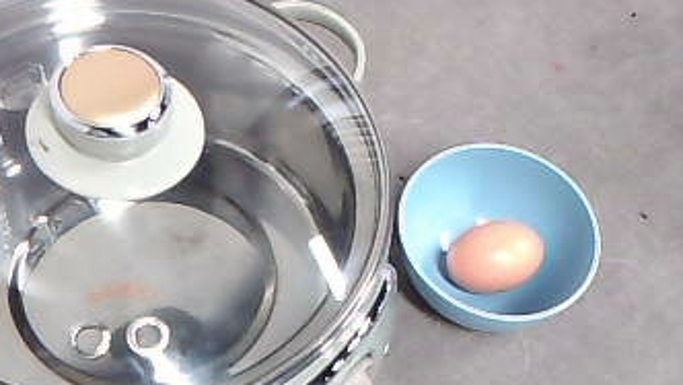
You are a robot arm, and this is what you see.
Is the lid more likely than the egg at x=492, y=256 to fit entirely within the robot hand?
no

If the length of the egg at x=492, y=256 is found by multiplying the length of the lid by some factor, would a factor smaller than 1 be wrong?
no

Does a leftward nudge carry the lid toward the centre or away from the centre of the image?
away from the centre

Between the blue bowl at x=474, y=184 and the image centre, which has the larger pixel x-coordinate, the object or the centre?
the object

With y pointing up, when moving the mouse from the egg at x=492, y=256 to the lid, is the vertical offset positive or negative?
positive

